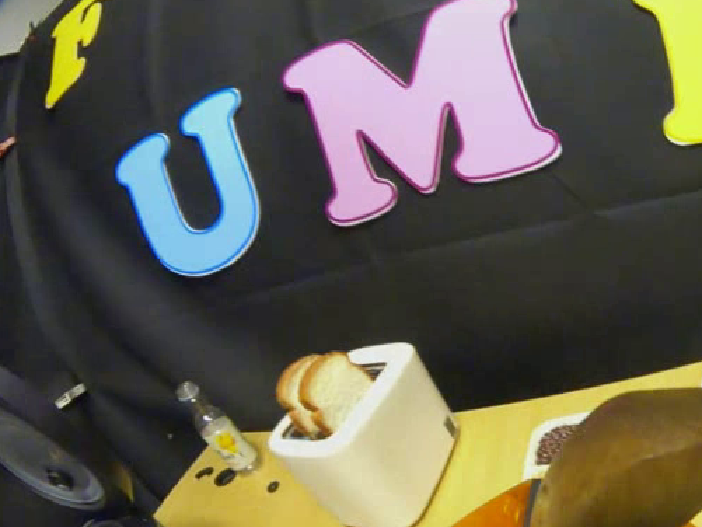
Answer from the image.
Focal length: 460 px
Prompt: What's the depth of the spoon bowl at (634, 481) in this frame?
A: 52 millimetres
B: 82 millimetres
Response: A

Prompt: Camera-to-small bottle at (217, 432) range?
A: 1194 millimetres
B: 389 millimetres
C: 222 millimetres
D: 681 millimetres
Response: D

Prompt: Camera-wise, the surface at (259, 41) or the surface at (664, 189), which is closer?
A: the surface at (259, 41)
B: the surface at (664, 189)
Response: B

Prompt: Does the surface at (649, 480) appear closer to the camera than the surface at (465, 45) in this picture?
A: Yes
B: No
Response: A

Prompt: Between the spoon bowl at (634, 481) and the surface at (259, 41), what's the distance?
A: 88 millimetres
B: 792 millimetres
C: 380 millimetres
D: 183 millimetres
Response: B

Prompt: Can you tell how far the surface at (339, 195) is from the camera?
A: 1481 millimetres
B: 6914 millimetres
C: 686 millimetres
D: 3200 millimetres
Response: C

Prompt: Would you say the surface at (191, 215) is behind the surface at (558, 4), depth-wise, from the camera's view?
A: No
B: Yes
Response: B

